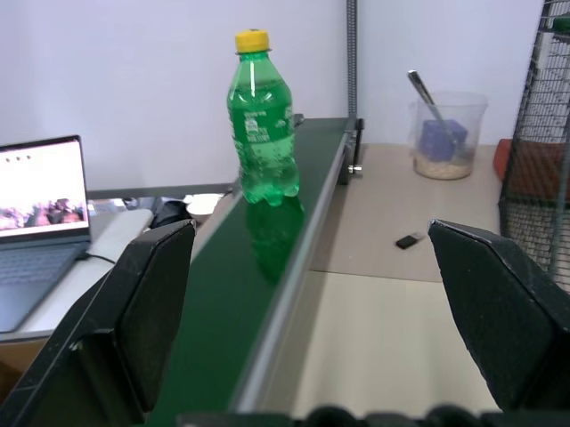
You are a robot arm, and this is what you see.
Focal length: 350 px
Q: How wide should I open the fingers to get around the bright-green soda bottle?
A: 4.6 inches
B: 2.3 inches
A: B: 2.3 inches
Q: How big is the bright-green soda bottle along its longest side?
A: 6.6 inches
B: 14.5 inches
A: A: 6.6 inches
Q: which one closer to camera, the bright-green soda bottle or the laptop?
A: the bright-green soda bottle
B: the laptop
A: A: the bright-green soda bottle
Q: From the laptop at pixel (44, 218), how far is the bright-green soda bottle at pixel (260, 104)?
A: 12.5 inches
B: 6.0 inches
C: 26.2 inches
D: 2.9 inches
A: C: 26.2 inches
